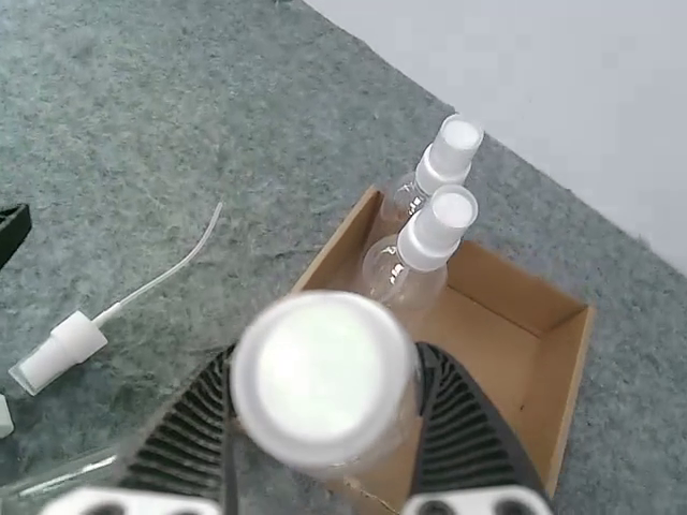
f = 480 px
For this image, determine the depth of the spot at pixel column 53, row 329. Answer in a sentence. The spot at pixel column 53, row 329 lies at roughly 9.6 inches from the camera.
Tell me the distance from the viewpoint to the spot at pixel column 651, row 339. Answer in a sentence. The spot at pixel column 651, row 339 is at a depth of 13.7 inches.
Between the spot at pixel column 243, row 107 and the spot at pixel column 589, row 458, what's the distance? Answer in a sentence. The Euclidean distance from the spot at pixel column 243, row 107 to the spot at pixel column 589, row 458 measures 13.4 inches.
Would you say the spot at pixel column 645, row 102 lies more than 6 inches from where the camera is? True or false? true
Now find how far the spot at pixel column 135, row 123 is from the spot at pixel column 608, row 324. Answer in a sentence. The spot at pixel column 135, row 123 lies at a distance from the spot at pixel column 608, row 324 of about 14.4 inches.
